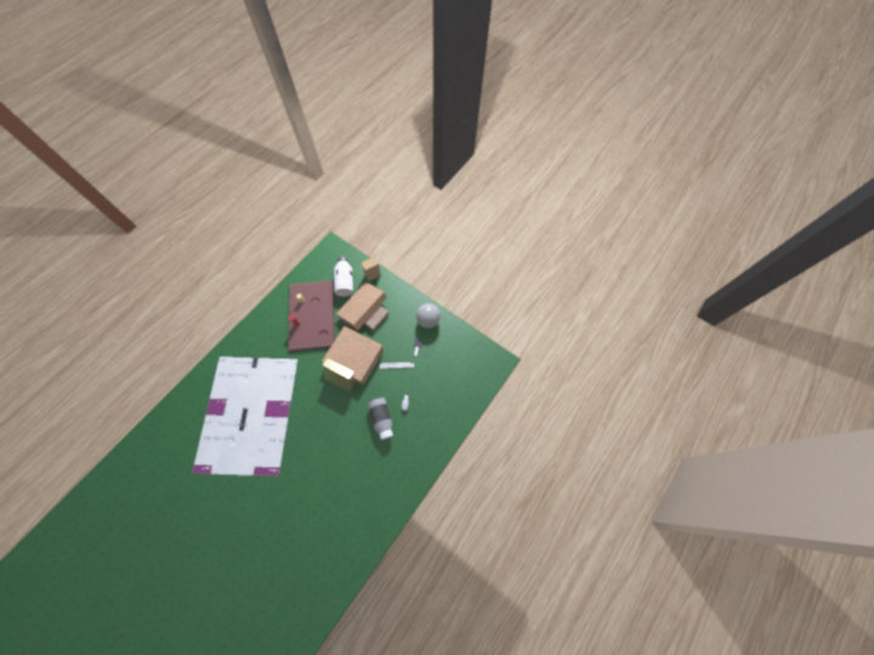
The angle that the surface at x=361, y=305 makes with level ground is 19°.
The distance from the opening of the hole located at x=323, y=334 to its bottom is 0.5 cm.
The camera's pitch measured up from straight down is 22°.
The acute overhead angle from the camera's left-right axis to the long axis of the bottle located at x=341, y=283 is 83°.
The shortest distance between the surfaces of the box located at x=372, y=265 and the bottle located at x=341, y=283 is 3.3 cm.
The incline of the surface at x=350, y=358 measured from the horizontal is 0°.
